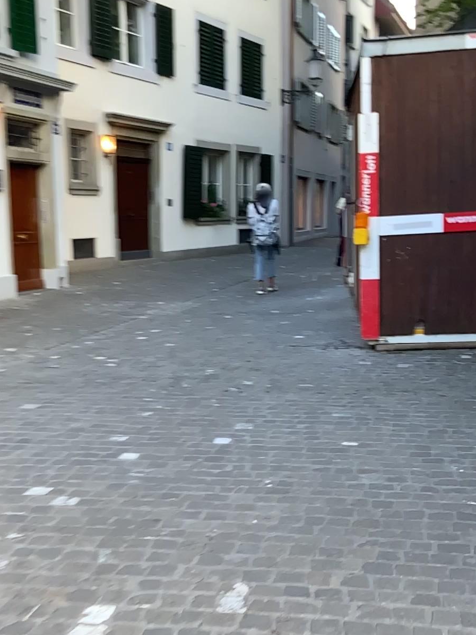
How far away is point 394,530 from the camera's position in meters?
3.10

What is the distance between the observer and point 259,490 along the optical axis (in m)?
3.63

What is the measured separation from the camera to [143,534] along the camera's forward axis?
3.15 metres

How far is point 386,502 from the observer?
134 inches

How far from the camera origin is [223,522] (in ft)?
10.7

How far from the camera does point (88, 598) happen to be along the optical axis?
2594 millimetres

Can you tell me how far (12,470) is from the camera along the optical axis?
4.03 m

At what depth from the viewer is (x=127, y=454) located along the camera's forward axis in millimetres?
4258
